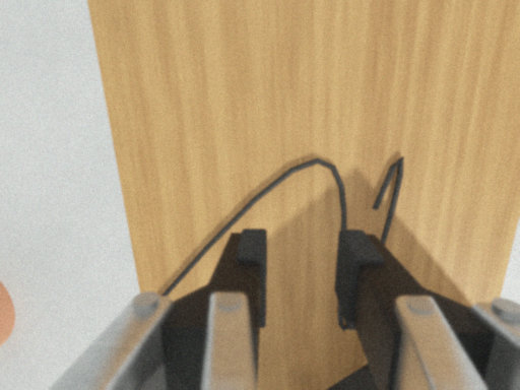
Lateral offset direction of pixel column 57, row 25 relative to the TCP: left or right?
left
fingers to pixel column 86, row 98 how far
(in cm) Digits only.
15.4
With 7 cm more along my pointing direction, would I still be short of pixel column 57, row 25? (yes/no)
Yes.
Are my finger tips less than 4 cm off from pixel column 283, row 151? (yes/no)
No.
